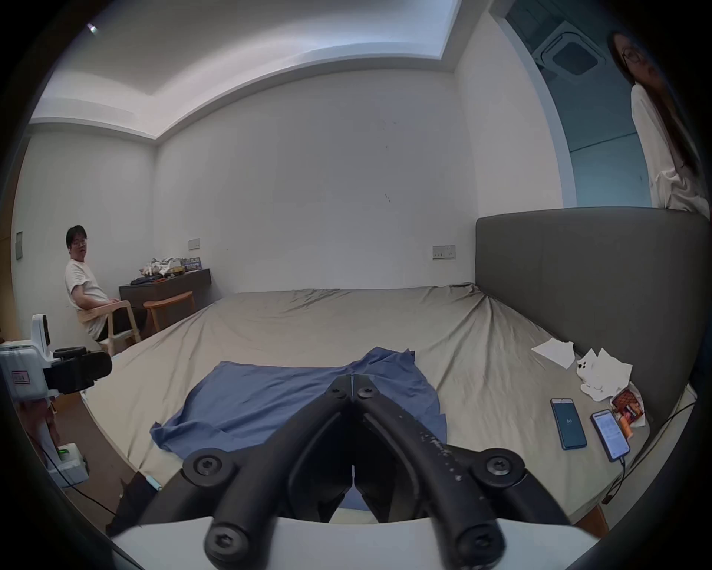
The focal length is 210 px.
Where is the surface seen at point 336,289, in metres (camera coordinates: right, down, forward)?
(-0.149, 0.030, 1.553)

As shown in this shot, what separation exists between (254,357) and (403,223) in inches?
48.45

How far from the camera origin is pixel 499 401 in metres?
0.39

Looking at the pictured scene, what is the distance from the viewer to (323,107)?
1250mm

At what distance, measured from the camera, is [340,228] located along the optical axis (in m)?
1.47

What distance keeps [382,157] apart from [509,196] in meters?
0.89

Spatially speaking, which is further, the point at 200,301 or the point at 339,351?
the point at 200,301

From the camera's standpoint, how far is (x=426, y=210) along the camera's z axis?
54.27 inches

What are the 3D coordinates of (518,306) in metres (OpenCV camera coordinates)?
(0.817, 0.105, 0.857)

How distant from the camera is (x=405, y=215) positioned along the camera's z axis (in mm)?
1400

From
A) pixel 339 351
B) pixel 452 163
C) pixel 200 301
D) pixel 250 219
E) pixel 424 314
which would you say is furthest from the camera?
pixel 200 301

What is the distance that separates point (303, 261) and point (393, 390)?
1.24 meters

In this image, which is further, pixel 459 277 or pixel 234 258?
pixel 234 258

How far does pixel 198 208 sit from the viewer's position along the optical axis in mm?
1517

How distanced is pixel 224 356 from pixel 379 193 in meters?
1.33

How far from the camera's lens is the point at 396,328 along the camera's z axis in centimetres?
86.8

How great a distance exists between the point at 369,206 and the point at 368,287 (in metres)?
0.59

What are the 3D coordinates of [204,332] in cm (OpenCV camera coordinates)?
(-76.7, 23.7, 86.6)

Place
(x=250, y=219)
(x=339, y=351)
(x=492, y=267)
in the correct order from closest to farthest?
(x=339, y=351) → (x=492, y=267) → (x=250, y=219)

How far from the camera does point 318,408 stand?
0.07m

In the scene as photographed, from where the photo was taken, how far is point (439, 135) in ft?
4.04

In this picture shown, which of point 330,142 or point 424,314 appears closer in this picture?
point 424,314

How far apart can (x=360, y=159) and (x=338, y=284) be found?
933 millimetres
